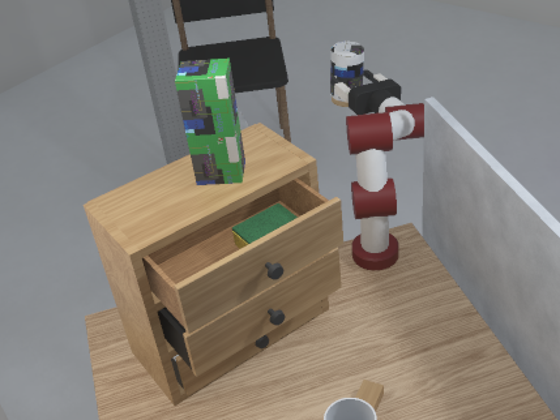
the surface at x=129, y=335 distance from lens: 1.44 meters.
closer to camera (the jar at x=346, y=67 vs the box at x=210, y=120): The box.
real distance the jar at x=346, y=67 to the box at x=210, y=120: 0.73 meters.
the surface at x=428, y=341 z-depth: 1.44 meters.
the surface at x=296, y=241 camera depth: 1.22 meters.
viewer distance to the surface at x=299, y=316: 1.46 meters.
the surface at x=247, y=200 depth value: 1.25 meters.
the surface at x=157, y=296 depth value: 1.24 meters.
